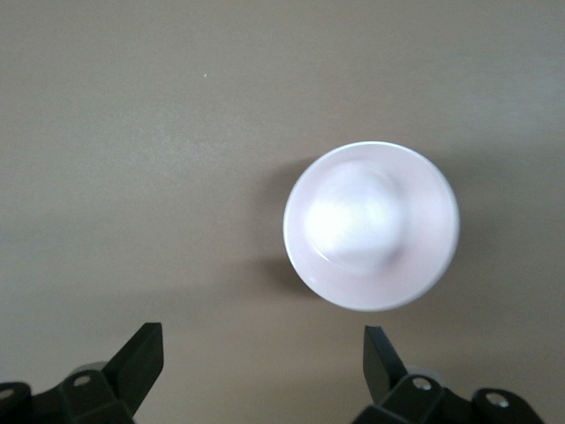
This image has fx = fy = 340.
Input: How far in front of the end effector tip, along its axis, is the pale white bowl at <372, 225>? (in inches) Roughly is fine.
Output: 5
Input: Say the move that gets the fingers lined up with the pale white bowl at <372, 225>. (in inches) Roughly is fine. Count left and down as positive.
Output: [-3, -2]
